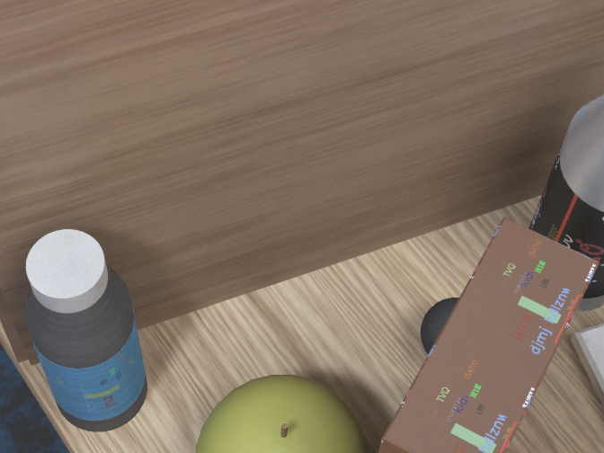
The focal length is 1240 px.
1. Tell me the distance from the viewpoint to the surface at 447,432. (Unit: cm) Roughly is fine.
~40 cm
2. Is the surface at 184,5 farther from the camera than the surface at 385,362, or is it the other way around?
The surface at 385,362
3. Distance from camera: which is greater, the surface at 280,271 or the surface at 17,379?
The surface at 17,379
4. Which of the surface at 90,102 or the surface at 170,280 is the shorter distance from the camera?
The surface at 90,102
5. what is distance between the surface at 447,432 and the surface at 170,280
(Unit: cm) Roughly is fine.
~21 cm
